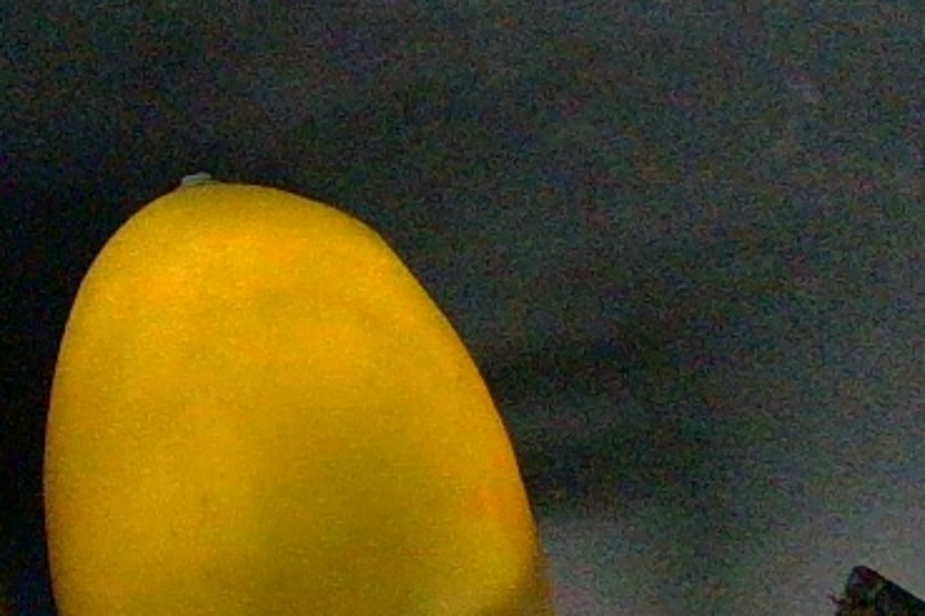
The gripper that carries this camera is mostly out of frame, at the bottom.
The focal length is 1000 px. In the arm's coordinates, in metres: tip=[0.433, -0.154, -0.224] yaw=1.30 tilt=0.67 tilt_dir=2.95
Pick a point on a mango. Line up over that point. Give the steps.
Mango: pixel (271, 484)
Where the gripper would land: (398, 593)
Error right in the picture ≈ -0.012 m
Error up in the picture ≈ 0.010 m
Picture right, in the arm's axes = (cos(yaw), sin(yaw)) = (cos(1.30), sin(1.30)) = (0.267, 0.964)
Picture up, in the arm's axes = (-sin(yaw), cos(yaw)) = (-0.964, 0.267)
Move = error right × picture right + error up × picture up = -0.012 × (0.267, 0.964) + 0.010 × (-0.964, 0.267) = (-0.013, -0.009) m
Goal = tip + move = (0.433, -0.154) + (-0.013, -0.009) = (0.420, -0.163) m
Distance to move = √((-0.013)² + (-0.009)²) = 0.016 m
Lined up before the move (within 0.02 m)? 0.016 < 0.02, so yes
